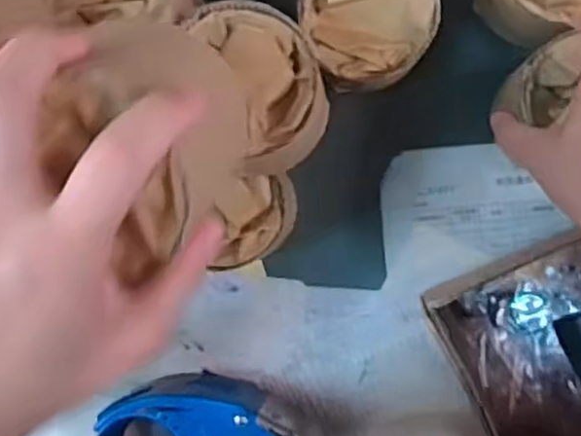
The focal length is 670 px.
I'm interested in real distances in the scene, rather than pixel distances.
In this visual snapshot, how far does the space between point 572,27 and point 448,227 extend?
167mm

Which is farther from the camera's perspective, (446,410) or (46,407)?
(446,410)

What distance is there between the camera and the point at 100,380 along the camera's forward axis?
242 millimetres

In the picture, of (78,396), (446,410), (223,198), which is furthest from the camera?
(446,410)

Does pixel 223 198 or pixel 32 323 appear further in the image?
pixel 223 198

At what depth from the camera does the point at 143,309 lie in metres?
0.252

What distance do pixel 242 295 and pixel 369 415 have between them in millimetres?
137

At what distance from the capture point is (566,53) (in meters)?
0.435

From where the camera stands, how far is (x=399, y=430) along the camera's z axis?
0.529m

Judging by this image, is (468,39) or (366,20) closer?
(366,20)

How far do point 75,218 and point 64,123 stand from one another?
0.045 m

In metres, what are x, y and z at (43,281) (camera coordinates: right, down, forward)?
(-0.081, 0.021, 0.213)

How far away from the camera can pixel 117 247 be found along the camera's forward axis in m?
0.257

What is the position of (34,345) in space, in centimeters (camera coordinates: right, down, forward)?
(-8.6, 4.3, 21.8)

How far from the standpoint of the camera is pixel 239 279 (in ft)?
1.780

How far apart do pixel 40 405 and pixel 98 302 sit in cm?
4.1

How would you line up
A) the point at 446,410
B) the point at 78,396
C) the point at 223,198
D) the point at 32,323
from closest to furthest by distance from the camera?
the point at 32,323, the point at 78,396, the point at 223,198, the point at 446,410

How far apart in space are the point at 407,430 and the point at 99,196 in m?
0.393

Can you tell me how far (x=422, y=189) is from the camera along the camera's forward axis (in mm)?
523

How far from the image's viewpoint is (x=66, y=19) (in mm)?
402

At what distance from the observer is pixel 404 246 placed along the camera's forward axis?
525 millimetres

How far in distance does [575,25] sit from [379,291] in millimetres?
231

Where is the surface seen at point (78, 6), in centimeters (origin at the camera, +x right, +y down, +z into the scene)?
(-13.1, -13.0, 40.1)
